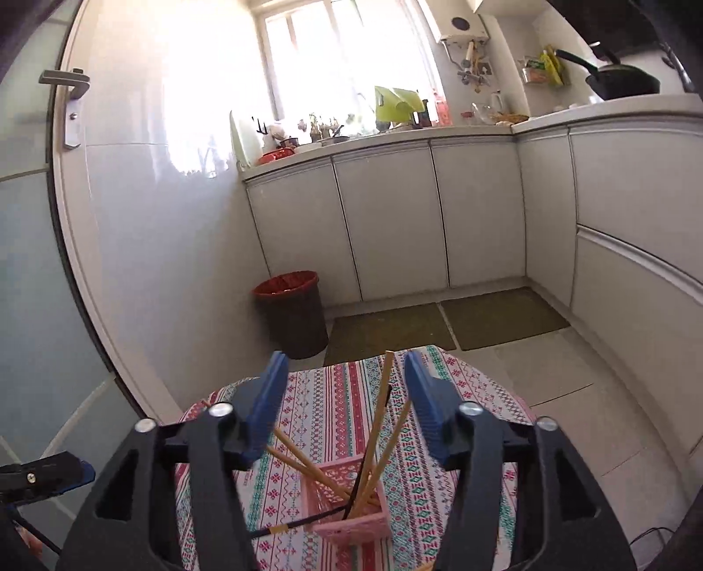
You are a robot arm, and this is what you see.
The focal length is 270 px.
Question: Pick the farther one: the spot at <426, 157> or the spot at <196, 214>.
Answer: The spot at <426, 157>

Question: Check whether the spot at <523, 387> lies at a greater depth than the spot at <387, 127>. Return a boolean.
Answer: False

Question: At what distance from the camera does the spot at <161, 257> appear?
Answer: 56.9 cm

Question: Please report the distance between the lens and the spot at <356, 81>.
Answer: 134.6 cm

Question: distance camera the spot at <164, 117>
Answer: 54.8 cm

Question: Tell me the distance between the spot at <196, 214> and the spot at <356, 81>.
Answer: 135.1 cm

